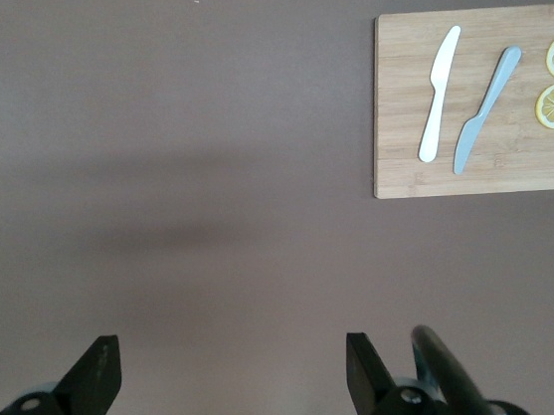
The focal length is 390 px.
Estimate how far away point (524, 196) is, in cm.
54.3
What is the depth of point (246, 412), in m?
0.613
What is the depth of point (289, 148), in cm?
52.8
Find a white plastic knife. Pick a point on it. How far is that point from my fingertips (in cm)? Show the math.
Where the fingertips would meet: at (232, 339), depth ≈ 16.4 cm
White plastic knife: at (440, 73), depth ≈ 49.3 cm
Ahead = object depth - fingertip depth = 49.3 - 16.4 = 32.9 cm
Right of the fingertips ≈ 24.6 cm
Down from the fingertips ≈ -22.3 cm
Distance = √(ahead² + right² + down²) = √(32.9² + 24.6² + (-22.3)²) = 46.7 cm
